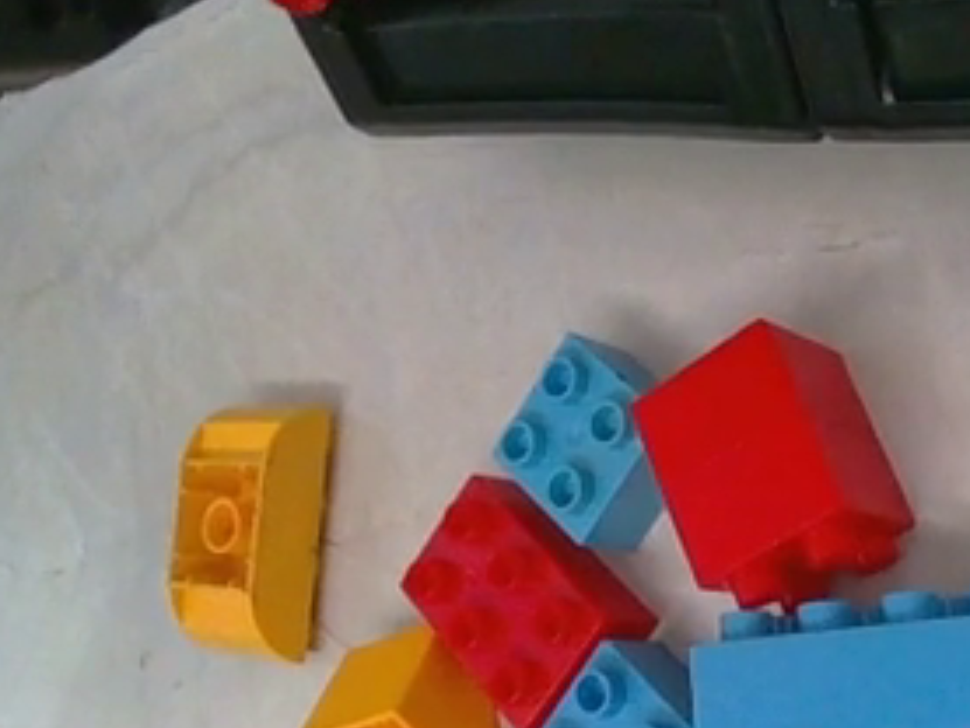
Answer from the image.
<question>With the gripper fingers opening to 3 in, is the yellow lego located at (257,463) too wide to fit between them? Write 1 for yes and 0 for no.</question>
<answer>0</answer>
<question>Which lateral direction should the yellow lego located at (257,463) be displaced in so that it is horizontally centred in the frame, the camera remaining stationary?</question>
<answer>right</answer>
